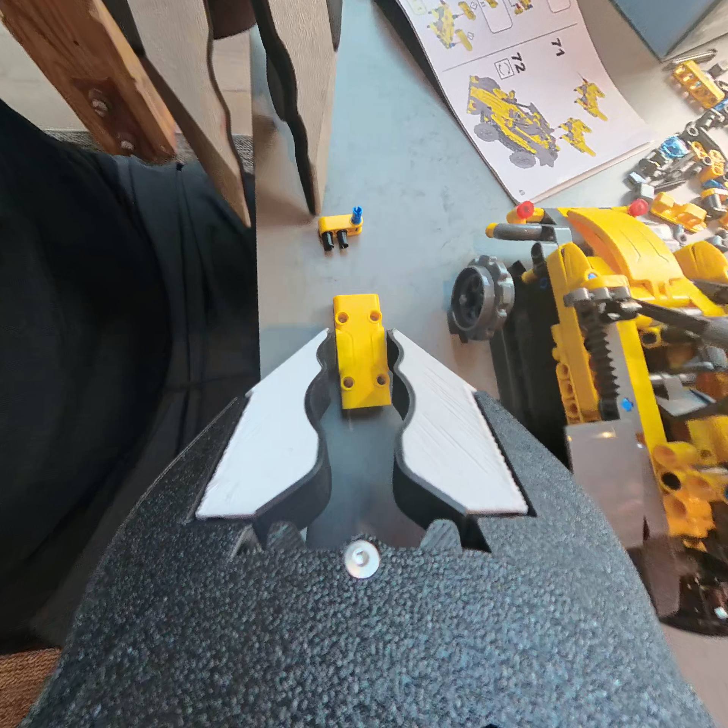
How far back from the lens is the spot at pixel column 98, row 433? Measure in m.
~0.189 meters

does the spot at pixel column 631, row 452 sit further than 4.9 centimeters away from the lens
yes

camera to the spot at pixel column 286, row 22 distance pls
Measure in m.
~0.119 meters

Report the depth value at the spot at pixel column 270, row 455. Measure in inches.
~2.9 inches

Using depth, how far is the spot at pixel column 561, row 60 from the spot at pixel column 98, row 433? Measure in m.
~0.392 meters

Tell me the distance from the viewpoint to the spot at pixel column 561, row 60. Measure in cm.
~21.0 centimeters

